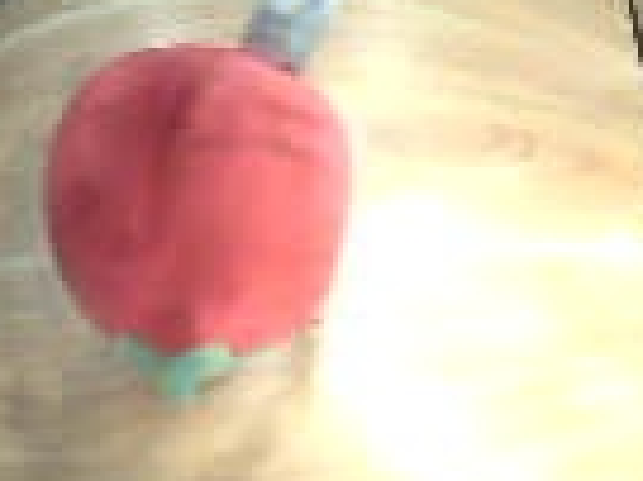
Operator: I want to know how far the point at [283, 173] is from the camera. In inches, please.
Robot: 4.7
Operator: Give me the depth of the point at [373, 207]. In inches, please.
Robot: 7.9
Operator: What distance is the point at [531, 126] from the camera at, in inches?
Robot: 8.3
